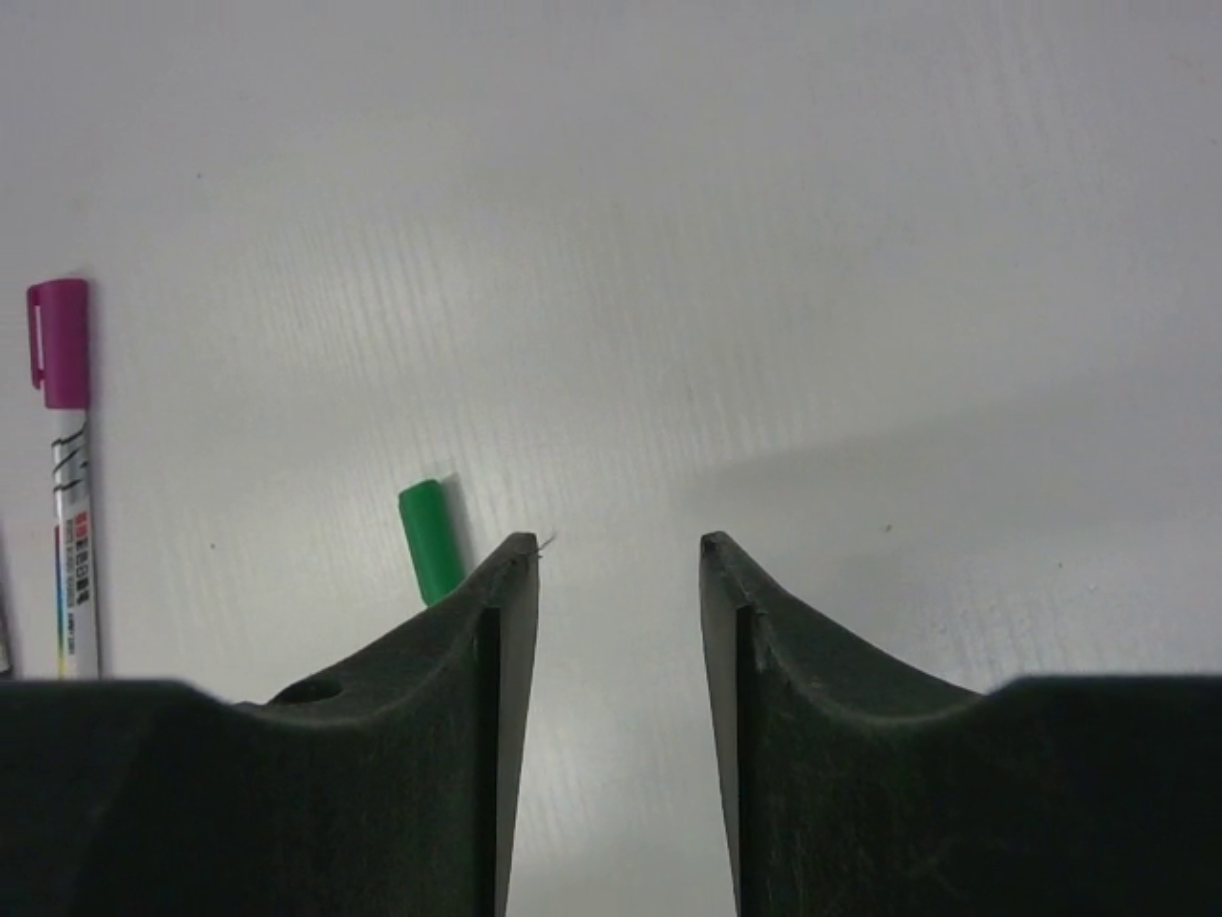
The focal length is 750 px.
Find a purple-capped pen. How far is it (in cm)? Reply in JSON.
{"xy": [58, 304], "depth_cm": 23.4}
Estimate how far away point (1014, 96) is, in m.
0.176
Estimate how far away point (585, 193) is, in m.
0.201
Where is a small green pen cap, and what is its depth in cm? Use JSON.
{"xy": [422, 505], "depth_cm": 20.8}
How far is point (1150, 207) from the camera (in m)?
0.171
